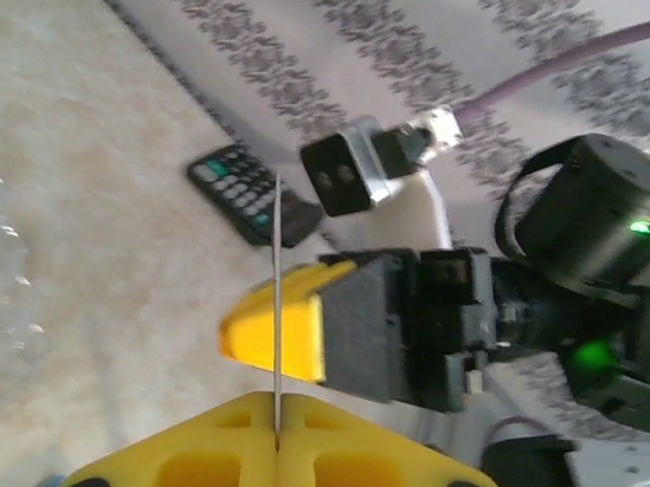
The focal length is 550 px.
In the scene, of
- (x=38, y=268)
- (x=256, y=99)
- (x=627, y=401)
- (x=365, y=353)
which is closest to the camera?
(x=365, y=353)

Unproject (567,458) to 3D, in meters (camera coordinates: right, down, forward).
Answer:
(0.180, 0.160, 0.429)

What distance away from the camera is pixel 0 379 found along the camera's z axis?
1.036 feet

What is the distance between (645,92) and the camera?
592 mm

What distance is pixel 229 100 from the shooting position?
741 millimetres

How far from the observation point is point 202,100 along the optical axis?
2.472ft

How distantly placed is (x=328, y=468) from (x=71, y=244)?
1.282ft

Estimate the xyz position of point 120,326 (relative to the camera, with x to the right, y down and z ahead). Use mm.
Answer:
(-154, 63, 400)

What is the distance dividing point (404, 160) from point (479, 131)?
17.61 inches

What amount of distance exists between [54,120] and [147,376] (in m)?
0.25

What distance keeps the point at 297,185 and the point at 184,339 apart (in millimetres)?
366

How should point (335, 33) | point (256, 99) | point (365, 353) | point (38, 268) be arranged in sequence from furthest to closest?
point (256, 99) > point (335, 33) > point (38, 268) > point (365, 353)

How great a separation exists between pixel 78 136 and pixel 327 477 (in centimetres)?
48.7

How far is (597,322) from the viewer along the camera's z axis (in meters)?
0.30

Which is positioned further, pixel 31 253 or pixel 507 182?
pixel 507 182

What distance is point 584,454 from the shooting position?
1.401 feet

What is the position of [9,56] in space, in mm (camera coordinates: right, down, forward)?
(-296, -176, 478)

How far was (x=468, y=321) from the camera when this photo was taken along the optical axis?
0.736 feet

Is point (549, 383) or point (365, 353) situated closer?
point (365, 353)

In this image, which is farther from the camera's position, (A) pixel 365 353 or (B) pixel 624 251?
(B) pixel 624 251

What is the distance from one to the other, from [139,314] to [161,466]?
373 millimetres

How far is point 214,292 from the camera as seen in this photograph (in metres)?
0.49

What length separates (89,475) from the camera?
0.07 m
